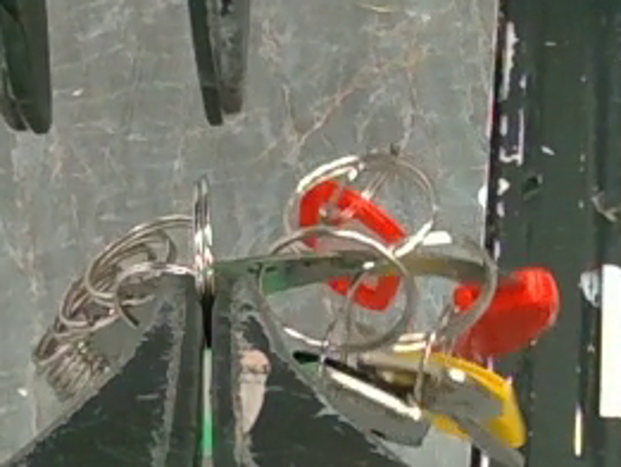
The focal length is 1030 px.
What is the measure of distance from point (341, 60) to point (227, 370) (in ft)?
1.49

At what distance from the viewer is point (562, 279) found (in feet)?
1.59

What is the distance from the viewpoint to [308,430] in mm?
92

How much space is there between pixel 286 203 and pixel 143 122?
0.09 metres

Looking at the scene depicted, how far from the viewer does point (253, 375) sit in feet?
0.35

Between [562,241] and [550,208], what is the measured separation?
18 mm

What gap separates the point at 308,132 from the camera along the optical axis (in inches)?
20.98

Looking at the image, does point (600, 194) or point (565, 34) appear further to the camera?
point (565, 34)

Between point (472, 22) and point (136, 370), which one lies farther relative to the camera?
point (472, 22)

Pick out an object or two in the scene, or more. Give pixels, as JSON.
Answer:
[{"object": "thin silver keyring", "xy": [205, 241]}]

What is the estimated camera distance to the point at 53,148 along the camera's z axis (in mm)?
548

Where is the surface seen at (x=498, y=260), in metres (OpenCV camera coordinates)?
(0.086, 0.012, 0.491)

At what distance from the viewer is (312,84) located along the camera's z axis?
54.3 cm

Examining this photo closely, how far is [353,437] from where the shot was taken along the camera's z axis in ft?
0.30

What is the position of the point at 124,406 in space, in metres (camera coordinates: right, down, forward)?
(-0.018, 0.016, 0.096)

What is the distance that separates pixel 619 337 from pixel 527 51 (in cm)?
15.6

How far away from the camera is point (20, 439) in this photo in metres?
0.48

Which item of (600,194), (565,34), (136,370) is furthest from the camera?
(565,34)
